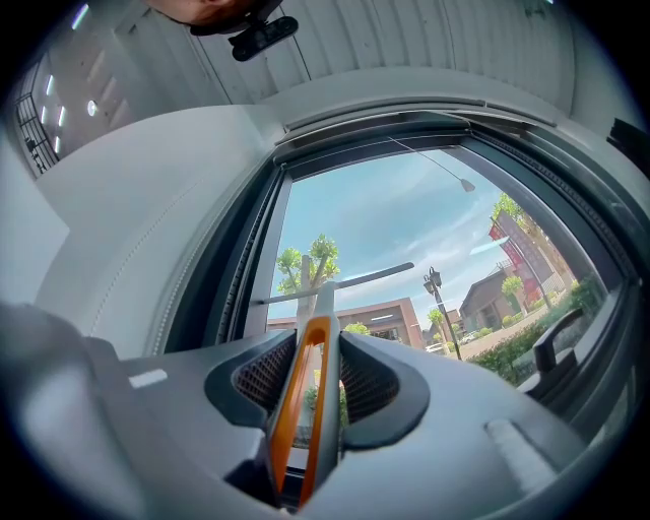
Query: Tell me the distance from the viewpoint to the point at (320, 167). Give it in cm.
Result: 53.7
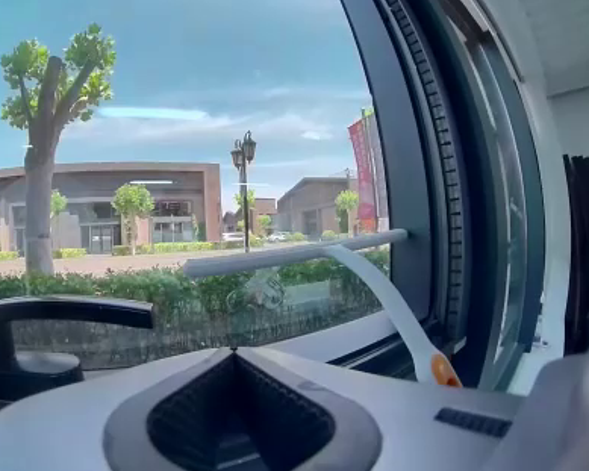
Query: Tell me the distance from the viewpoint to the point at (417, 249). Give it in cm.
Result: 26.6
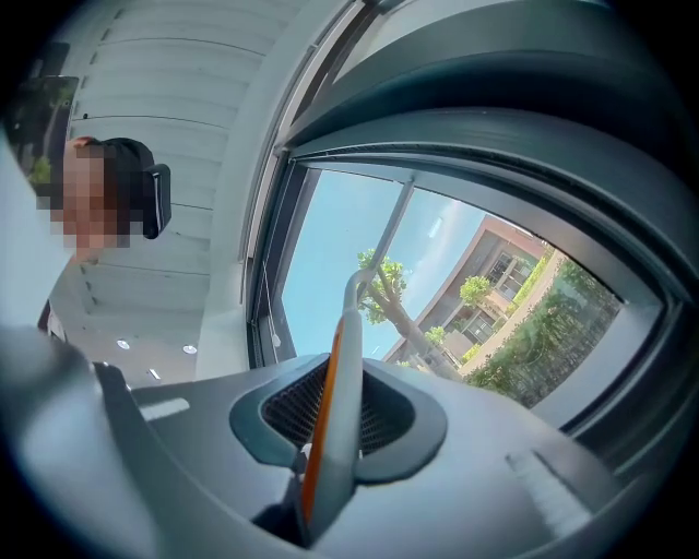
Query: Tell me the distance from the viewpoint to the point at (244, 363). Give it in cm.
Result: 65.3
